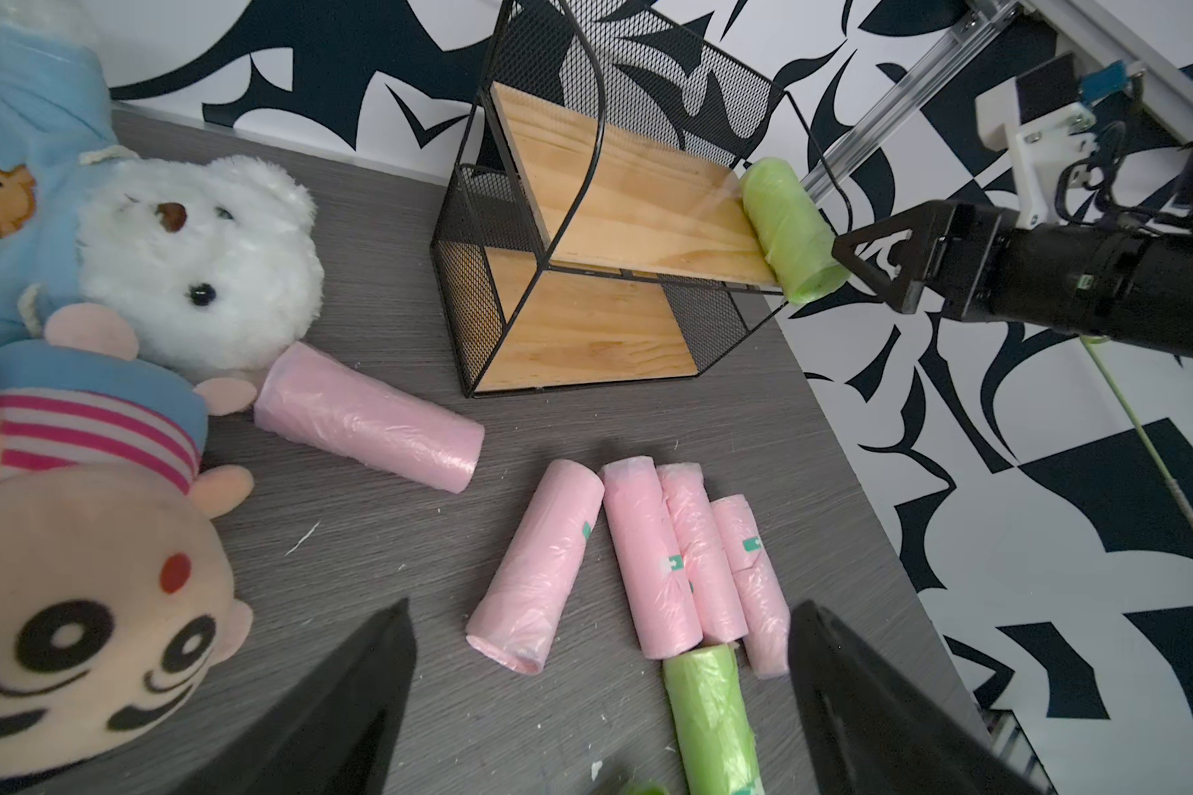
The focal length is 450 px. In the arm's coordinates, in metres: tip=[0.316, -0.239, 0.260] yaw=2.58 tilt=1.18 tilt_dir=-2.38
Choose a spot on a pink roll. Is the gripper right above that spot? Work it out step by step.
Pink roll: at (322, 405)
Spot straight below the gripper: (383, 705)
Offset right in the picture ≈ -0.083 m
Offset up in the picture ≈ 0.141 m
Picture right, in the arm's axes = (cos(yaw), sin(yaw)) = (cos(2.58), sin(2.58)) = (-0.846, 0.533)
Picture up, in the arm's axes = (-sin(yaw), cos(yaw)) = (-0.533, -0.846)
Move = offset right × picture right + offset up × picture up = -0.083 × (-0.846, 0.533) + 0.141 × (-0.533, -0.846) = (-0.005, -0.164) m
Target = tip + move = (0.316, -0.239) + (-0.005, -0.164) = (0.311, -0.403) m
Length of the move = √((-0.005)² + (-0.164)²) = 0.164 m
Lined up (within 0.02 m)? 0.164 ≥ 0.02, so no
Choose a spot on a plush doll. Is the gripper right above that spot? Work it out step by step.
Plush doll: at (91, 610)
Spot straight below the gripper: (383, 705)
Offset right in the picture ≈ -0.120 m
Offset up in the picture ≈ 0.019 m
Picture right, in the arm's axes = (cos(yaw), sin(yaw)) = (cos(2.58), sin(2.58)) = (-0.846, 0.533)
Picture up, in the arm's axes = (-sin(yaw), cos(yaw)) = (-0.533, -0.846)
Move = offset right × picture right + offset up × picture up = -0.120 × (-0.846, 0.533) + 0.019 × (-0.533, -0.846) = (0.091, -0.080) m
Target = tip + move = (0.316, -0.239) + (0.091, -0.080) = (0.407, -0.319) m
Length of the move = √(0.091² + (-0.080)²) = 0.121 m
Lined up (within 0.02 m)? 0.121 ≥ 0.02, so no
